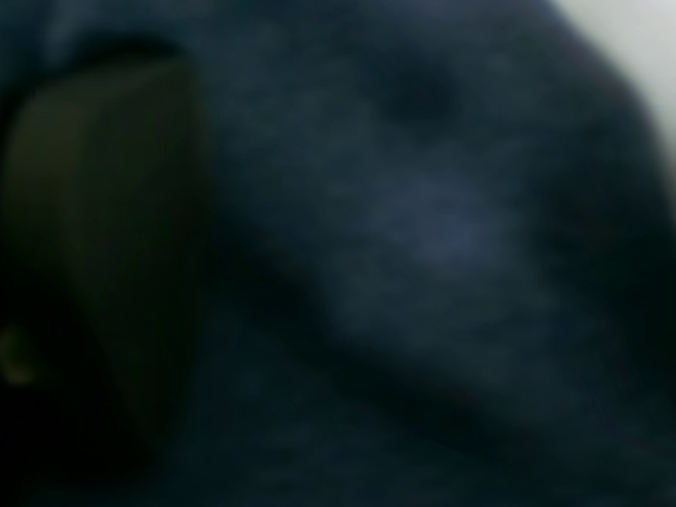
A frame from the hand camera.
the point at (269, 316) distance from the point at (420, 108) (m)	0.027
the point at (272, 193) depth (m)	0.100
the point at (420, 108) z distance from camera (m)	0.098
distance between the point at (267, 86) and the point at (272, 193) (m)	0.012
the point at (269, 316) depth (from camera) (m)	0.101
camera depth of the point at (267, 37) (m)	0.101
